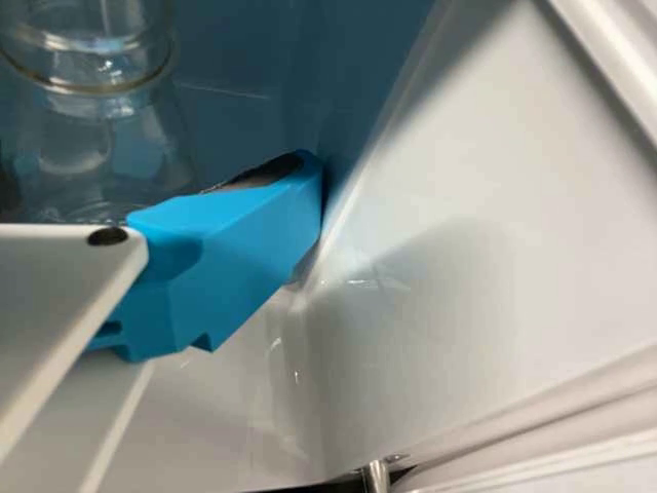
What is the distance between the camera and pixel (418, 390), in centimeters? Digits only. 10.9
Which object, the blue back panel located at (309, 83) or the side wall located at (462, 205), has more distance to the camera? blue back panel
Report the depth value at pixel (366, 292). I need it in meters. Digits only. 0.140
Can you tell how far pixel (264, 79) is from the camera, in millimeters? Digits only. 260
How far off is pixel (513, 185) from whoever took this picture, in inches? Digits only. 3.2
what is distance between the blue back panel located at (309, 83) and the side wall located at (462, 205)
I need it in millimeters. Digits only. 139
